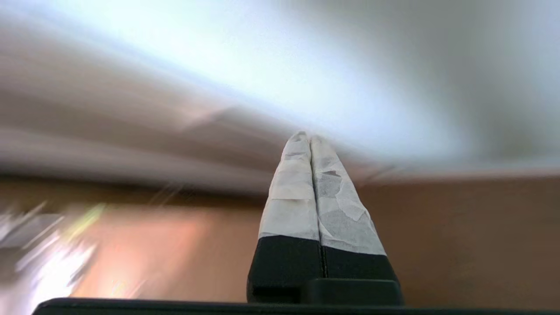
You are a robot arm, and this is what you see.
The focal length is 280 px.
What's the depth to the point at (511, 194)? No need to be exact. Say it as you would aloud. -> seven hundred twenty-eight millimetres
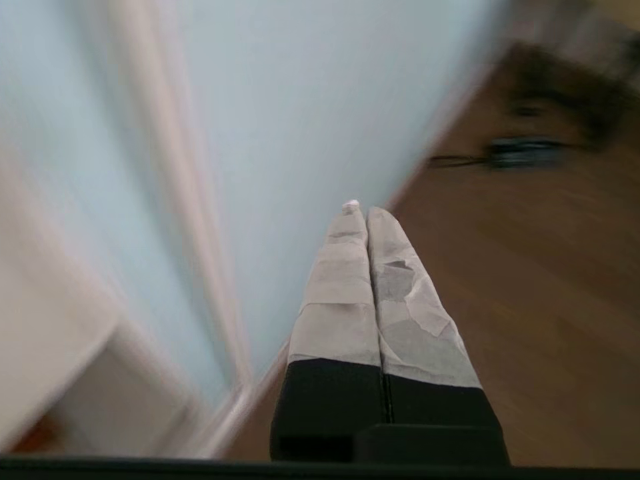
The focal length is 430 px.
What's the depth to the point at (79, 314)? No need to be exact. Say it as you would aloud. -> five hundred eight millimetres
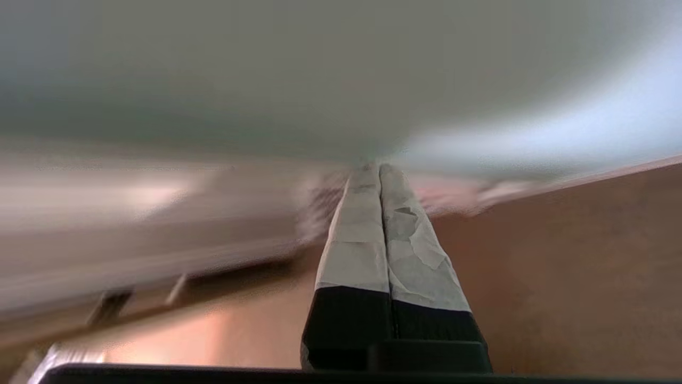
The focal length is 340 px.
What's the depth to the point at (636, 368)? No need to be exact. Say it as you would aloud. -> six hundred forty-nine millimetres
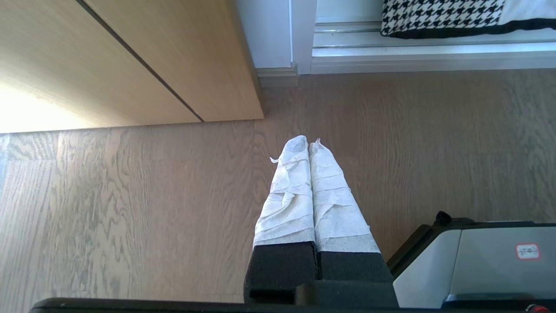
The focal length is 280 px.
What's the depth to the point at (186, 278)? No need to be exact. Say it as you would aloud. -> six hundred ninety-one millimetres
